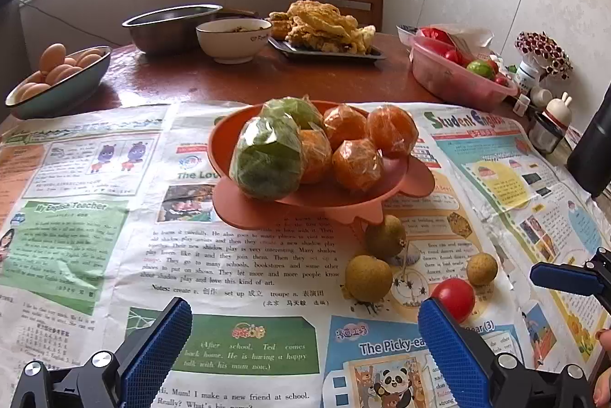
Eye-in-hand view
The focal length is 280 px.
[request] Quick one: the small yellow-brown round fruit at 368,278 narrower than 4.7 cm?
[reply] yes
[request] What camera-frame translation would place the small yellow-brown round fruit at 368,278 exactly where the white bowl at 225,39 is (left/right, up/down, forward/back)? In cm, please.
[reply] left 14.0 cm, up 27.9 cm, forward 16.8 cm
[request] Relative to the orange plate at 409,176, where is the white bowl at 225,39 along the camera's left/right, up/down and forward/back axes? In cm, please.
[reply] left 18.3 cm, up 21.5 cm, forward 11.8 cm
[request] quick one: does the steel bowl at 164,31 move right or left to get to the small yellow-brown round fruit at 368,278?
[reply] right
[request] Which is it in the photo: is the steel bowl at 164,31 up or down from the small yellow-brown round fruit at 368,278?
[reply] up
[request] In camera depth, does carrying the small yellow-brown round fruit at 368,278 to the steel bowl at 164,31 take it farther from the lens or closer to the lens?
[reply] farther
